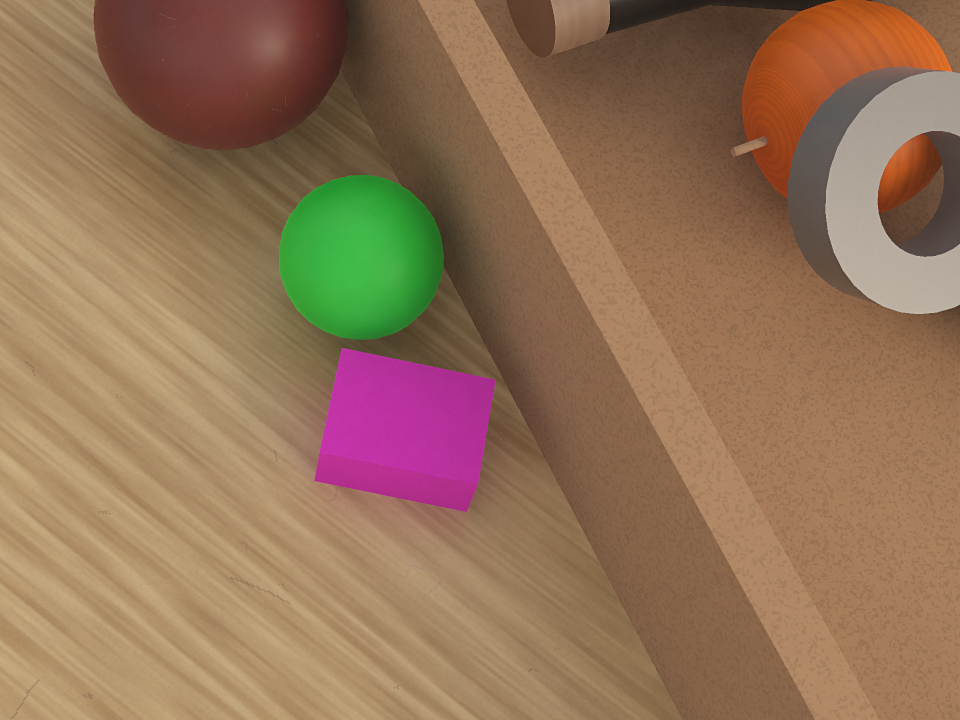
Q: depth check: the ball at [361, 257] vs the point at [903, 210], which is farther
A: The point at [903, 210].
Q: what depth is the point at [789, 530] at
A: Approx. 49.1 cm.
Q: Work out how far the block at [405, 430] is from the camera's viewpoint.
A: Approx. 46.8 cm.
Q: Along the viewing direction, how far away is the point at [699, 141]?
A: Approx. 53.8 cm.
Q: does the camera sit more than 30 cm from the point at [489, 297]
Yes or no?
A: Yes.
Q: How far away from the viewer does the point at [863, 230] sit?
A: Approx. 46.7 cm.
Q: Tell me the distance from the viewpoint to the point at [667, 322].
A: Approx. 51.1 cm.
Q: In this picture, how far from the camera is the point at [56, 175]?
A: Approx. 50.6 cm.
